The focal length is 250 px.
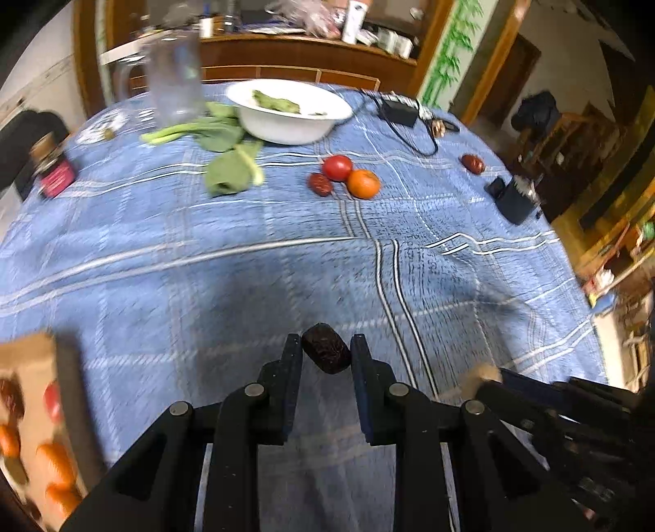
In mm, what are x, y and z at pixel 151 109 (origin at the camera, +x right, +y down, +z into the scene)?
(-239, -226, 222)

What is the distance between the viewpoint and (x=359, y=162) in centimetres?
27.9

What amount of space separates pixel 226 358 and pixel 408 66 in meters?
0.93

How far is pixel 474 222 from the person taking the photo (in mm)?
267

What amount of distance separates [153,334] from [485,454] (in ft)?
0.62

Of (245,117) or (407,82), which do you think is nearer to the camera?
(245,117)

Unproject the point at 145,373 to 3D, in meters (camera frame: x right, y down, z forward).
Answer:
(-0.121, 0.065, 0.127)

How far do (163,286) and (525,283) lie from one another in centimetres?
37.3

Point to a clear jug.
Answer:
[176,82]

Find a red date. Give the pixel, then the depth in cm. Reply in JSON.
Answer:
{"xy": [320, 184], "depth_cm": 23.0}

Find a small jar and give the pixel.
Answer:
(53, 172)

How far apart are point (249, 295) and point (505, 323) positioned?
9.32 inches

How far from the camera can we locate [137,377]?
0.407 feet

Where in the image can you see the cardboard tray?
(33, 413)

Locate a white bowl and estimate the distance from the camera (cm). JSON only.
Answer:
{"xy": [287, 123], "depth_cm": 22.5}

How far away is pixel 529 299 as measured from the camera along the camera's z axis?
0.747 ft

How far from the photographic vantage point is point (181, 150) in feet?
0.79

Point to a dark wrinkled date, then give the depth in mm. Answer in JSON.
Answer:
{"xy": [328, 354], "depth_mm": 109}

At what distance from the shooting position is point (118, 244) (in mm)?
153

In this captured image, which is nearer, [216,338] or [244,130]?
[216,338]

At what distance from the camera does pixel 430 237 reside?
0.24 metres

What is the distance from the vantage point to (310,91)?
284mm

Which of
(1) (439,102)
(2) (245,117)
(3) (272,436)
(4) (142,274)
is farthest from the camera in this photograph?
(1) (439,102)
